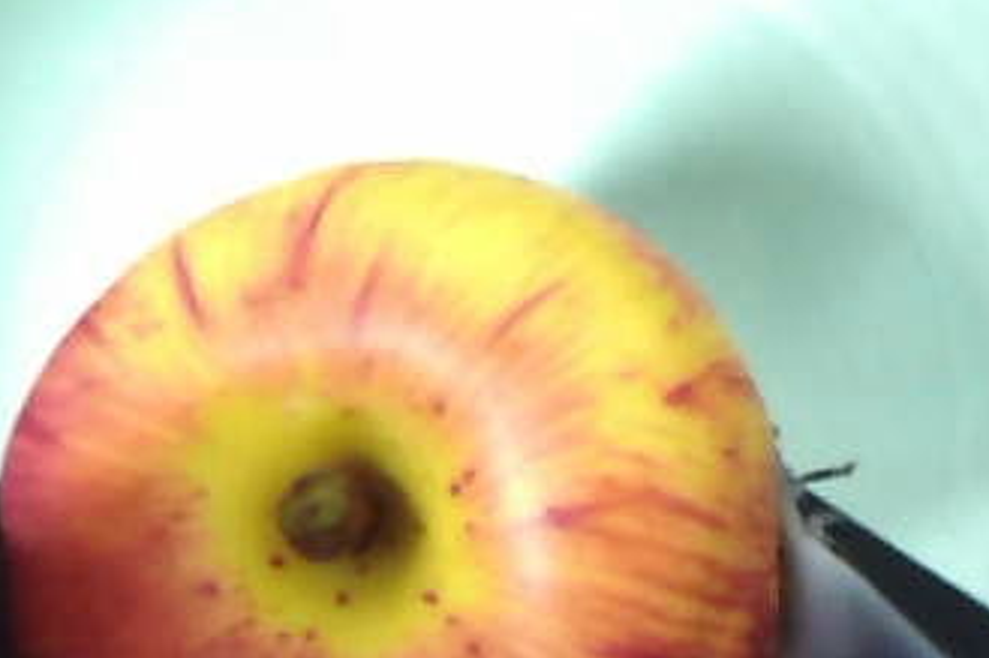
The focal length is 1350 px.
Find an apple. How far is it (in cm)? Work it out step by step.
Position in the image: (389, 491)
Opposite edges: (6, 593), (777, 512)
Apparent span = sqrt((777 - 6)^2 + (593 - 512)^2) = 775 px
Real span: about 6.4 cm
Distance from the camera = focal length * real span / apparent span = 1350 * 6.4 / 775 = 11.1 cm
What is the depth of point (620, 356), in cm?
10.8
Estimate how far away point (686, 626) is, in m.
0.10
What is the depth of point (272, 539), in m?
0.11
